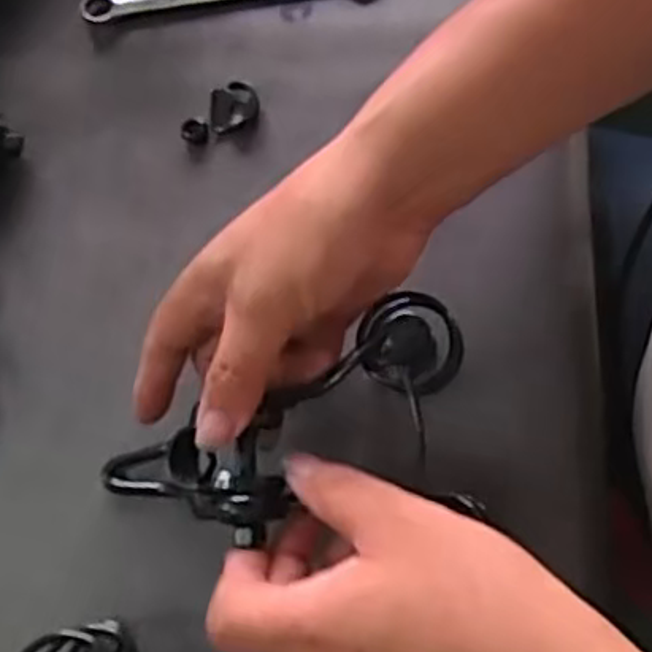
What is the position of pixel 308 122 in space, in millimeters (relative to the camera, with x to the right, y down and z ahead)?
(-9, -107, 497)

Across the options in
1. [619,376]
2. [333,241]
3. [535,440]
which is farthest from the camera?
[619,376]

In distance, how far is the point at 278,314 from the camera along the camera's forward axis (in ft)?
1.253

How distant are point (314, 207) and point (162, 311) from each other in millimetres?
92

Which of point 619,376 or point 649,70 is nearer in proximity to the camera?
point 649,70

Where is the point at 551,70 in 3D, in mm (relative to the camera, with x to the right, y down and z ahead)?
(92, -105, 373)

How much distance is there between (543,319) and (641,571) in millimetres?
126

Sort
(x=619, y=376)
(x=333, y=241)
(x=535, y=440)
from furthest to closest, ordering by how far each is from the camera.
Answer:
(x=619, y=376) > (x=535, y=440) > (x=333, y=241)

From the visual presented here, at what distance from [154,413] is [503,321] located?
0.169 m

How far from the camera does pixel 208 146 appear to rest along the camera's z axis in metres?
0.507

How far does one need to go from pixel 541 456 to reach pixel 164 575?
0.184 m

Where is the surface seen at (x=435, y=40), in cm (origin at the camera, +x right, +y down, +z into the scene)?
(4.4, -11.7, 37.6)

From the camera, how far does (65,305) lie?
513mm

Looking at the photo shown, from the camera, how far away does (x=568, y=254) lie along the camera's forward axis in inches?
18.54

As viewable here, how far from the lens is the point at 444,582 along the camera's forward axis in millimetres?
344

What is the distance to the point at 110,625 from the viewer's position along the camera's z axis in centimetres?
47.3

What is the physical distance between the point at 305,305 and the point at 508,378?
5.23 inches

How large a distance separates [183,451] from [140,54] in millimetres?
232

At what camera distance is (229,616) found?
37.2cm

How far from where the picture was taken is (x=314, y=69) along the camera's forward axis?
0.504 m

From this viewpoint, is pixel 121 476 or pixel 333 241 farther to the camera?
pixel 121 476

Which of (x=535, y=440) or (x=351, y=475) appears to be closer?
(x=351, y=475)

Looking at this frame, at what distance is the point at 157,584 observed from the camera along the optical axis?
18.70 inches
